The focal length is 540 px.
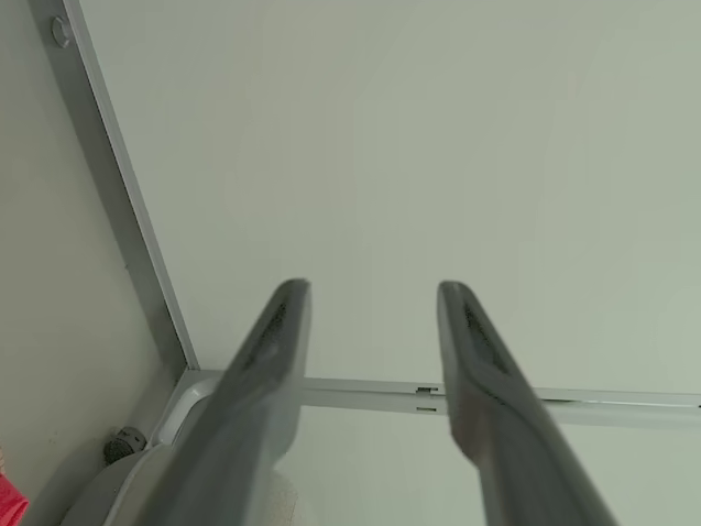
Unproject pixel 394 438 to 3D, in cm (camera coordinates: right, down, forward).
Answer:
(8.6, 33.0, 100.9)

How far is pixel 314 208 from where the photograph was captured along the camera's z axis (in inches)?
28.89

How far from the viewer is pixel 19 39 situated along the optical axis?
0.636 metres

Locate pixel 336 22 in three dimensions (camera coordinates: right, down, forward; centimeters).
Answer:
(-1.4, -26.5, 59.2)

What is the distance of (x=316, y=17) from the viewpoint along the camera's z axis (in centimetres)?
59.1

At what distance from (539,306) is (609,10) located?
39.7 centimetres

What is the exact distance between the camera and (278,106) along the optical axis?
2.159 ft

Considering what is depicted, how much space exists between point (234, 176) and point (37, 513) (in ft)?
1.650

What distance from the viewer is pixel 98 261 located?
2.612ft

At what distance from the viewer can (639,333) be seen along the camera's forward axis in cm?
77.5

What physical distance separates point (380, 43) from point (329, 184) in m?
0.189

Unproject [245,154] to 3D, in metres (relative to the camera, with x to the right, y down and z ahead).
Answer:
(-0.134, -0.142, 0.703)

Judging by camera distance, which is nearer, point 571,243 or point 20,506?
point 20,506

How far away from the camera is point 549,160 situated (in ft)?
2.117

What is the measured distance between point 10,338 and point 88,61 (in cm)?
34.8

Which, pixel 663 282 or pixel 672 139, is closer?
pixel 672 139

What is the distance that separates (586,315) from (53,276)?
735 mm

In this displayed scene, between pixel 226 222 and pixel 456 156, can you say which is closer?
pixel 456 156

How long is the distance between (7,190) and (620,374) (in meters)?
0.883

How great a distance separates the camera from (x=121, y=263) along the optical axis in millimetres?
852

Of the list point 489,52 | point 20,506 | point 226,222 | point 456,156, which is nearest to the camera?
point 20,506

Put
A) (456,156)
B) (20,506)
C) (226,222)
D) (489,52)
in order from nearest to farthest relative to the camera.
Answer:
(20,506), (489,52), (456,156), (226,222)

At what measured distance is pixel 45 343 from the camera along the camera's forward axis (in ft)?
2.265
